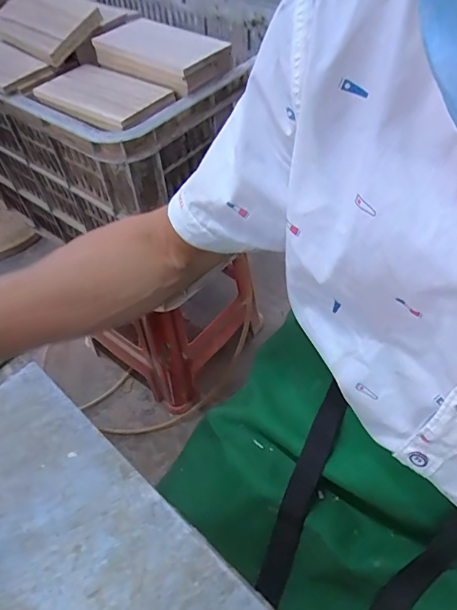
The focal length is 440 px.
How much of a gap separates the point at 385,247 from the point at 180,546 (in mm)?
265

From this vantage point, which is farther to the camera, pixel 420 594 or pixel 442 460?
pixel 420 594

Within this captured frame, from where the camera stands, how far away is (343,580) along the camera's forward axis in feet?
1.249

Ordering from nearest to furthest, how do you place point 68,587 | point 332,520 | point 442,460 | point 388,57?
point 388,57 → point 442,460 → point 68,587 → point 332,520

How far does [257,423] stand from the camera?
1.471 ft

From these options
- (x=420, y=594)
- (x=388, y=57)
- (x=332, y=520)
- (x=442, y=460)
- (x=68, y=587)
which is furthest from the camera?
(x=332, y=520)

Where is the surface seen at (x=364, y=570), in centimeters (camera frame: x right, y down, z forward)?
(11.4, 22.2, 36.9)

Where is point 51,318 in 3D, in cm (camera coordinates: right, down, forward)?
(-12.4, 0.9, 30.9)

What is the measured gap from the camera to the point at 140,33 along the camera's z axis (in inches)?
22.46

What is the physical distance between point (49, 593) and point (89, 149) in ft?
1.376

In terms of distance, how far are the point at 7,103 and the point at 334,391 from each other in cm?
50.9

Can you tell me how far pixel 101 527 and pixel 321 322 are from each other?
0.766 feet

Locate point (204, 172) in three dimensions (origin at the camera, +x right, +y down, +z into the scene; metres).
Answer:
(-0.018, -0.099, 0.331)

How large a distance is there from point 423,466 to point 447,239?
0.560 ft

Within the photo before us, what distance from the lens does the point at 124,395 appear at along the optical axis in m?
1.142

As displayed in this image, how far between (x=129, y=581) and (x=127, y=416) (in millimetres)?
807

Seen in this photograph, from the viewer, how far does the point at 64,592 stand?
320 millimetres

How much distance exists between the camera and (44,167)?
0.638 meters

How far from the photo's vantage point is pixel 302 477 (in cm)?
39.6

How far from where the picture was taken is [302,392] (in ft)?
1.429

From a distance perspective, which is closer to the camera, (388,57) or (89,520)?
(388,57)

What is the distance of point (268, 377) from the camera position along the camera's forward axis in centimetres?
46.8

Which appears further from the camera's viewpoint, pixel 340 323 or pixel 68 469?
pixel 68 469
